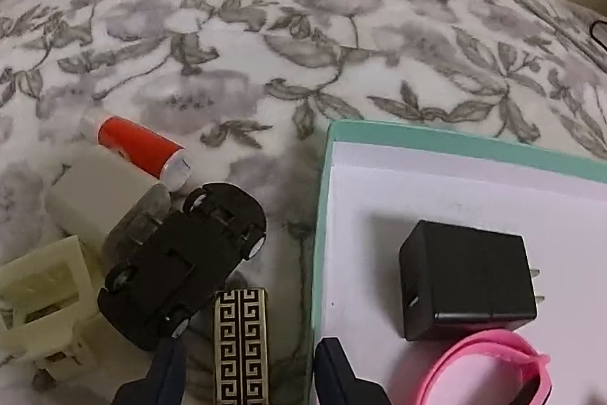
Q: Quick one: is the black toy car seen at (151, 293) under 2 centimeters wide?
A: No.
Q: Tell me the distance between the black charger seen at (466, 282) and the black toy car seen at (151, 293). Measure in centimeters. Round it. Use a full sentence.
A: Taking depth into account, the black charger seen at (466, 282) and the black toy car seen at (151, 293) are 12 centimeters apart.
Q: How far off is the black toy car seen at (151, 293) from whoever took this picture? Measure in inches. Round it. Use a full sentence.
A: The black toy car seen at (151, 293) appears at a camera distance of 6 inches.
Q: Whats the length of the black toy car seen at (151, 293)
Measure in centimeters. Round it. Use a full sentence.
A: At its longest, the black toy car seen at (151, 293) measures roughly 7 centimeters.
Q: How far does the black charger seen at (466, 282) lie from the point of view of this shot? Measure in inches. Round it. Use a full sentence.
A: The black charger seen at (466, 282) is at a depth of 5 inches.
